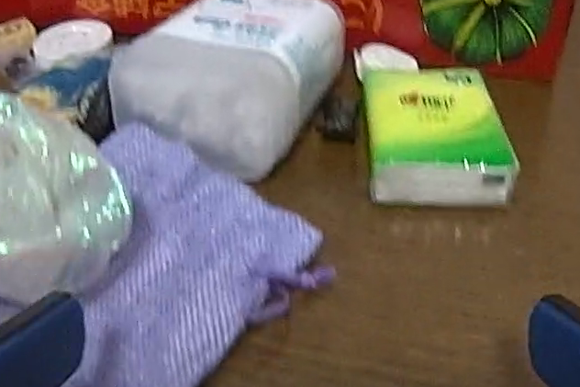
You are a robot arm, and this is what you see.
Operator: Suppose the green tissue pack gets nudged to the right in the picture; would it end up more centred?
Robot: no
Operator: Shifting the lilac drawstring pouch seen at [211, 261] which way, right or left in the camera view, would widen the horizontal gap between it and the green tissue pack?
Robot: left
